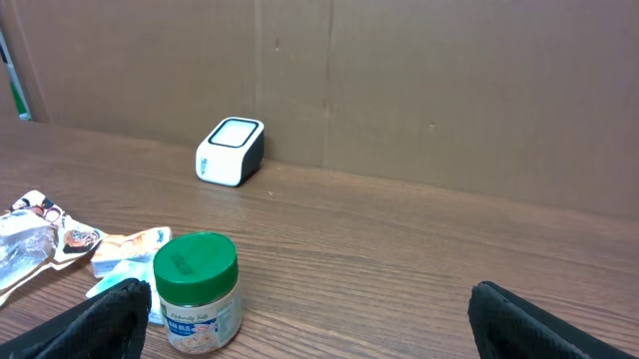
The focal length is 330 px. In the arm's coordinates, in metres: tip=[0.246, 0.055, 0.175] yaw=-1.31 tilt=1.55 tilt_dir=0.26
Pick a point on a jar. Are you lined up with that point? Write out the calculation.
Jar: at (196, 259)
Going straight down, the gripper lands: below the picture
Error right in the picture ~ -0.092 m
Error up in the picture ~ 0.135 m
Picture right, in the arm's axes = (cos(yaw), sin(yaw)) = (cos(-1.31), sin(-1.31)) = (0.258, -0.966)
Picture up, in the arm's axes = (-sin(yaw), cos(yaw)) = (0.966, 0.258)
Move = error right * picture right + error up * picture up = -0.092 * (0.258, -0.966) + 0.135 * (0.966, 0.258) = (0.107, 0.124) m
New position = tip + move = (0.246, 0.055) + (0.107, 0.124) = (0.353, 0.179) m
Distance to move = sqrt(0.107**2 + 0.124**2) = 0.164 m
Lined up (within 0.02 m)? 0.164 >= 0.02, so no
